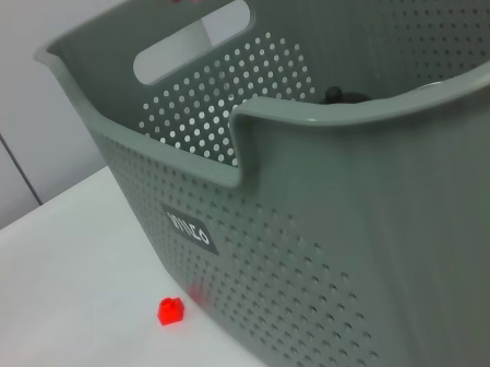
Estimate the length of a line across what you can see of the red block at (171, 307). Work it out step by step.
Real span ≈ 1.9 cm
Opposite edges: (171, 297), (171, 324)
Span in the image = 324 − 297 = 27 px
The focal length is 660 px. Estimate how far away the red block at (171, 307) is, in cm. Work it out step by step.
Distance from the camera = focal length × real span ÷ span in the image = 660 × 1.9 ÷ 27 = 46.4 cm
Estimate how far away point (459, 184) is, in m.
0.192
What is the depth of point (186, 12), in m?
0.504
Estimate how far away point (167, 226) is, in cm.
38.1
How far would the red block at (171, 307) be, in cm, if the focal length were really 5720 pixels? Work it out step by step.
Distance from the camera = focal length × real span ÷ span in the image = 5720 × 1.9 ÷ 27 = 402.5 cm
